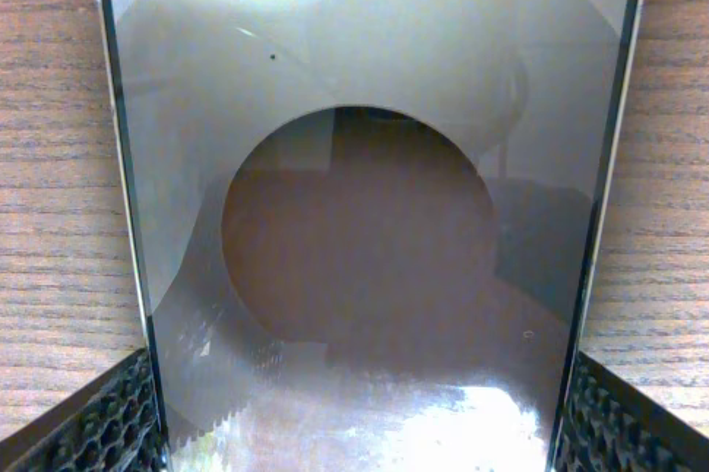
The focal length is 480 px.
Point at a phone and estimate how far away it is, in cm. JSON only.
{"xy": [370, 89], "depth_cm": 7.7}
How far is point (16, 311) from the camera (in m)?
0.09
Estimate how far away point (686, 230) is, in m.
0.09
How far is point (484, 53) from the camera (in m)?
0.08
